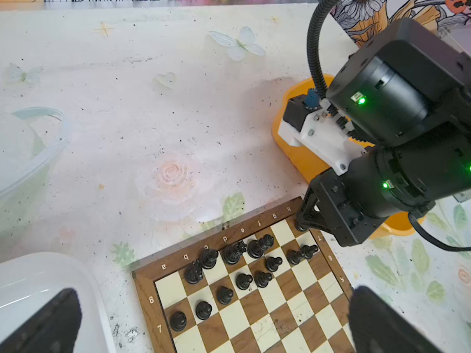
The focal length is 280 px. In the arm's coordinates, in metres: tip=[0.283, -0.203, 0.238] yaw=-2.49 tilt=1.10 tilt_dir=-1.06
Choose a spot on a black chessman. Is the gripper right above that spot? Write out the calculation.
Black chessman: at (178, 321)
Going straight down, the gripper lands at: (150, 339)
Gap right in the image: about 0.025 m
Gap up in the image: about 0.013 m
Image right, in the arm's axes = (cos(yaw), sin(yaw)) = (cos(-2.49), sin(-2.49)) = (-0.795, -0.606)
Image up, in the arm's axes = (-sin(yaw), cos(yaw)) = (0.606, -0.795)
Move = gap right * image right + gap up * image up = 0.025 * (-0.795, -0.606) + 0.013 * (0.606, -0.795) = (-0.012, -0.025) m
New position = tip + move = (0.283, -0.203) + (-0.012, -0.025) = (0.271, -0.228) m
Length of the move = sqrt((-0.012)^2 + (-0.025)^2) = 0.028 m
Lined up (within 0.02 m)? 0.028 >= 0.02, so no
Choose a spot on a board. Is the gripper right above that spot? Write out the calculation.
Board: at (271, 349)
Going straight down, the gripper lands at: (150, 339)
Gap right in the image: about 0.124 m
Gap up in the image: about -0.008 m
Image right, in the arm's axes = (cos(yaw), sin(yaw)) = (cos(-2.49), sin(-2.49)) = (-0.795, -0.606)
Image up, in the arm's axes = (-sin(yaw), cos(yaw)) = (0.606, -0.795)
Move = gap right * image right + gap up * image up = 0.124 * (-0.795, -0.606) + (-0.008) * (0.606, -0.795) = (-0.103, -0.069) m
New position = tip + move = (0.283, -0.203) + (-0.103, -0.069) = (0.180, -0.272) m
Length of the move = sqrt((-0.103)^2 + (-0.069)^2) = 0.124 m
Lined up (within 0.02 m)? 0.124 >= 0.02, so no
